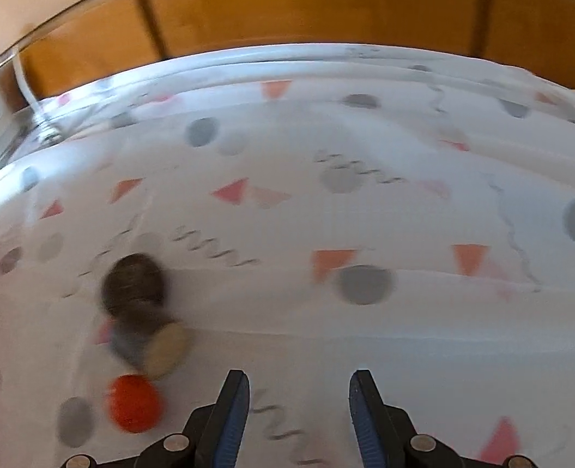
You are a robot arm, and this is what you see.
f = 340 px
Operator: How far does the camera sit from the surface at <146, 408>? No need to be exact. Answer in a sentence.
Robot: The camera sees the surface at <146, 408> at a depth of 13 cm.
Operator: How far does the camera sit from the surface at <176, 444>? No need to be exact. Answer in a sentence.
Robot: The camera sees the surface at <176, 444> at a depth of 7 cm.
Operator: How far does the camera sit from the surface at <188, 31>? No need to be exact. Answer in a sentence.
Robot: The camera sees the surface at <188, 31> at a depth of 36 cm.
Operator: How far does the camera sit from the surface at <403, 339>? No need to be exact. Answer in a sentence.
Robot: The camera sees the surface at <403, 339> at a depth of 16 cm.
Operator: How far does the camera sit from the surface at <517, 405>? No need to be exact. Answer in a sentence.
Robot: The camera sees the surface at <517, 405> at a depth of 12 cm.
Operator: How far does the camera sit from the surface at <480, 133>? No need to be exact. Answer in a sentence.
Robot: The camera sees the surface at <480, 133> at a depth of 24 cm.
